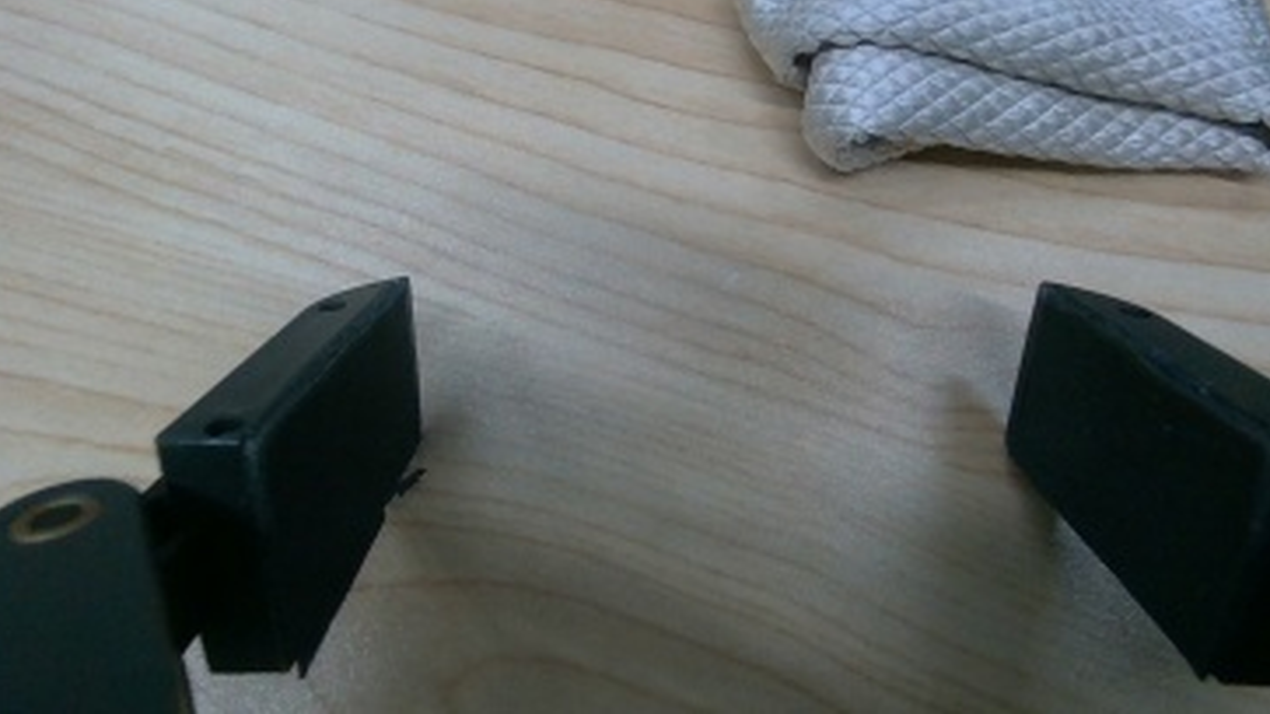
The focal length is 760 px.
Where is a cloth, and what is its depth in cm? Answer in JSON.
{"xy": [1023, 19], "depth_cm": 11.2}
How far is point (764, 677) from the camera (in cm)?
8.9
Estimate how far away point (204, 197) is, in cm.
12.1
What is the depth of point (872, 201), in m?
0.119
